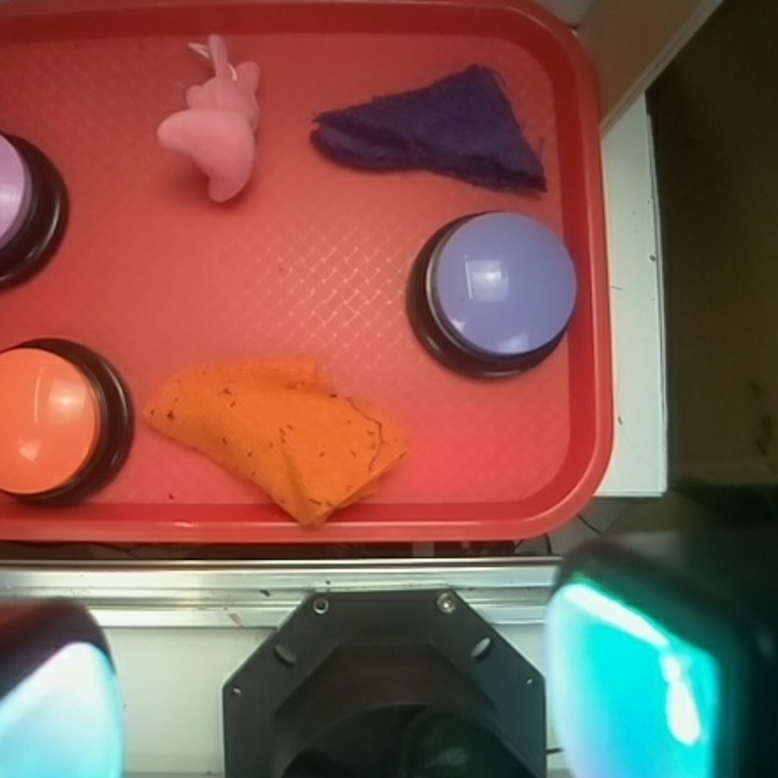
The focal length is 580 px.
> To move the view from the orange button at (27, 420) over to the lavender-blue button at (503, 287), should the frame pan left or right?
right
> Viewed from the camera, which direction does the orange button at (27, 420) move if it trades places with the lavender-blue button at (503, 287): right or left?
right
